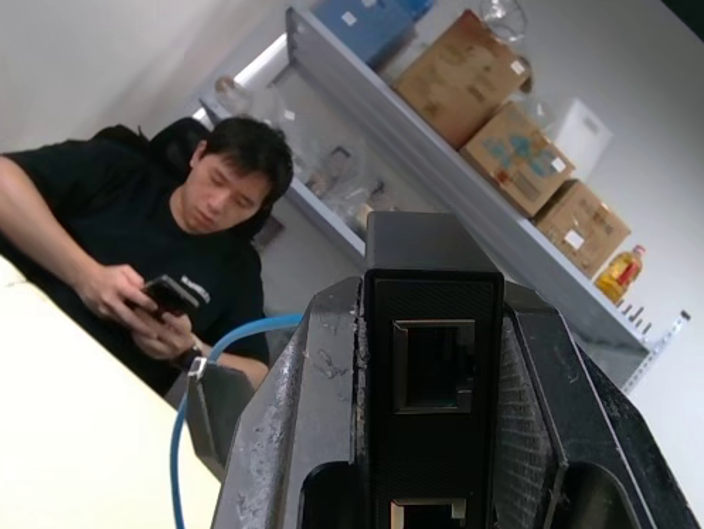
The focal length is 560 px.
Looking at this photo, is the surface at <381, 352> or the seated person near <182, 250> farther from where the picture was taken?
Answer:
The seated person near <182, 250>.
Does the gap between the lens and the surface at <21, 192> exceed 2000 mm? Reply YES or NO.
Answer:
NO.
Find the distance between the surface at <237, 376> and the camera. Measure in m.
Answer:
Approx. 0.203 m.
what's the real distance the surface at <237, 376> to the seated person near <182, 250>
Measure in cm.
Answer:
Approx. 96.9 cm.
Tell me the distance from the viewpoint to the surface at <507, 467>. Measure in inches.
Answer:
Approx. 3.0 in.
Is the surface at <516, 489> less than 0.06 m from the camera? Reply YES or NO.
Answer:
NO.
